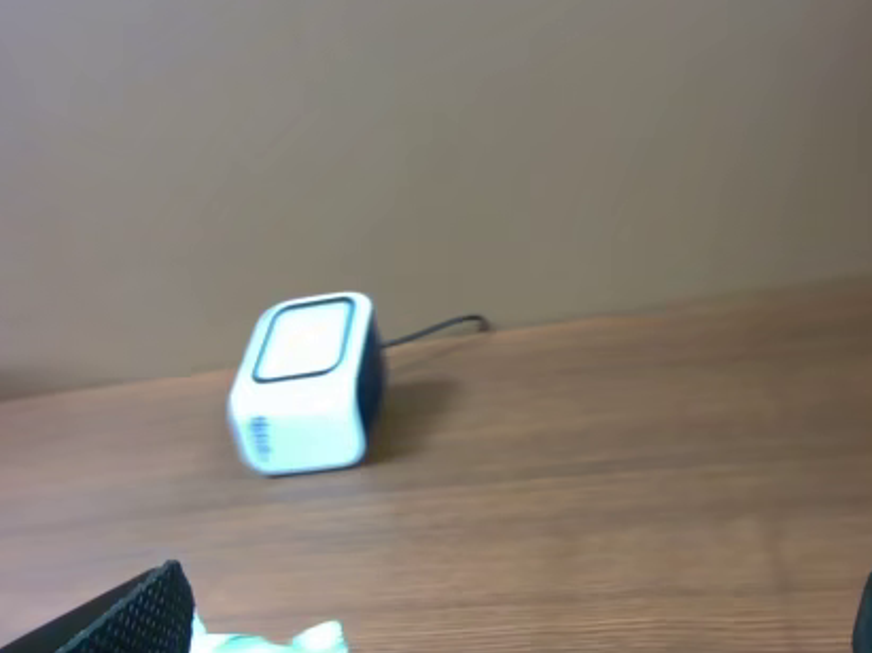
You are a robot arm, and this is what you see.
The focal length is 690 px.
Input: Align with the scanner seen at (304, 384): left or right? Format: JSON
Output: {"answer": "left"}
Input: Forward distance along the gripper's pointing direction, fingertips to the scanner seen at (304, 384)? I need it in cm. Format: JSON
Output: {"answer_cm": 34.1}
